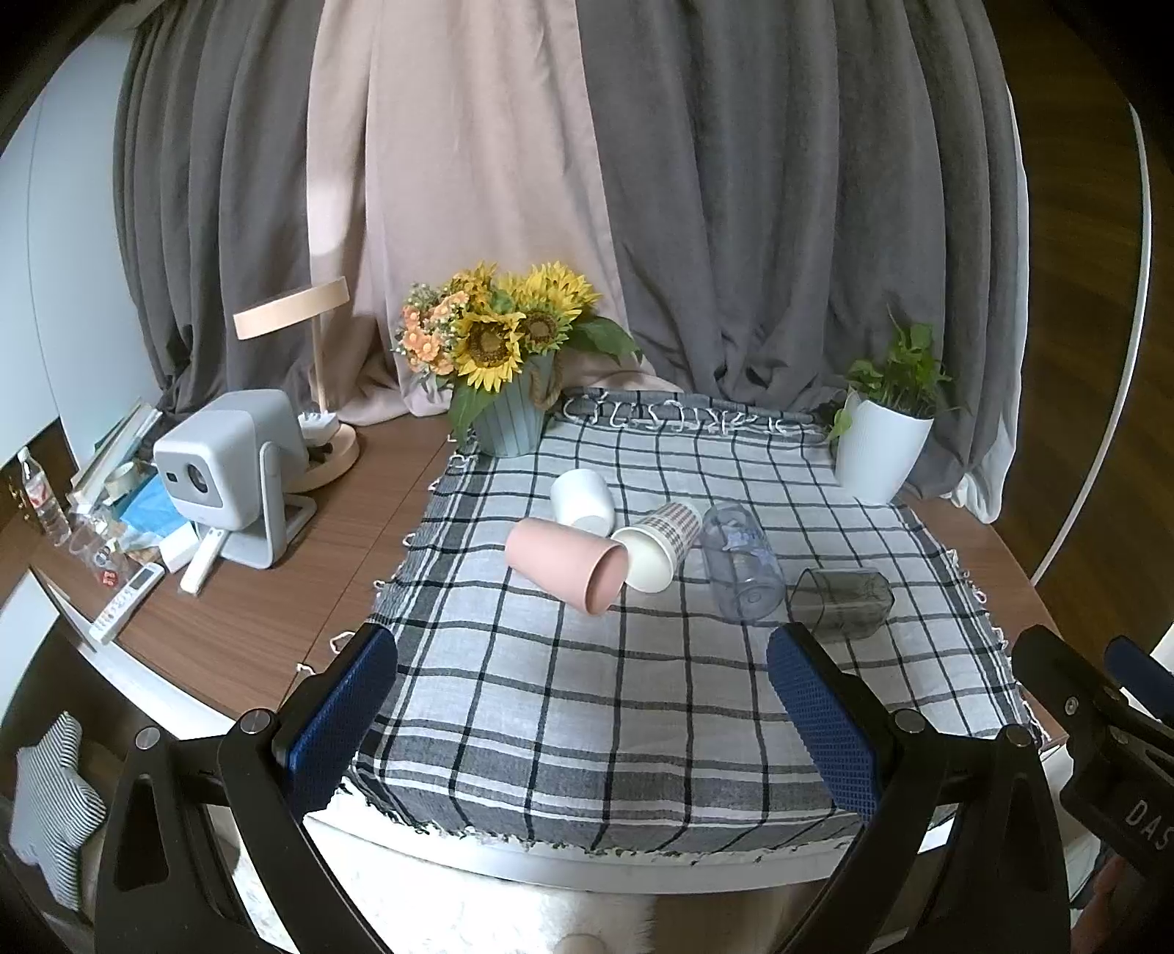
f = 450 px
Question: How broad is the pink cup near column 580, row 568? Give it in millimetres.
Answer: 64 millimetres.

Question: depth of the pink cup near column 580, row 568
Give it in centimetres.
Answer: 38.3 centimetres.

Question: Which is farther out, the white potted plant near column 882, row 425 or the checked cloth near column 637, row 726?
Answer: The white potted plant.

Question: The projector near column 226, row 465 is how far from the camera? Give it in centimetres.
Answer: 35.7 centimetres.

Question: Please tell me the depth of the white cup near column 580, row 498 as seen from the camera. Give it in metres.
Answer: 0.476 metres.

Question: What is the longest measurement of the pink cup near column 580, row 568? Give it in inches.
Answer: 4.8 inches.

